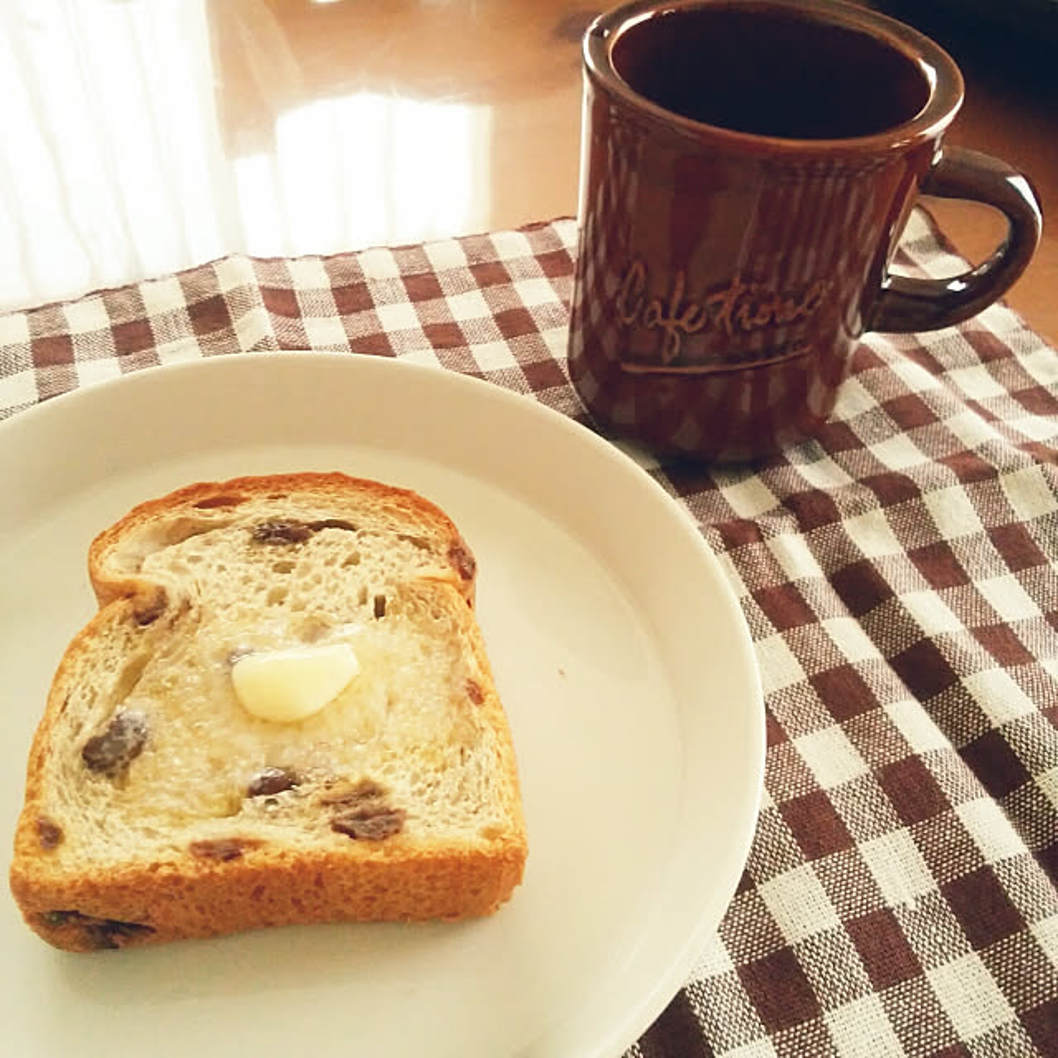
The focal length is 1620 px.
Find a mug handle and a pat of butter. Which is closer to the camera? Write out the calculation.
Mug handle: at (987, 275), depth ≈ 38.0 cm
Pat of butter: at (293, 680), depth ≈ 31.3 cm
Compare the depths: 31.3 < 38.0
Closer to the camera: pat of butter
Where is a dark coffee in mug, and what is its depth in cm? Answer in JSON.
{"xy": [771, 73], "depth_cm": 37.8}
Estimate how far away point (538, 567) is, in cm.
36.5
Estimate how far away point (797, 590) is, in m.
0.381
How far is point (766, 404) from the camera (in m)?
0.385
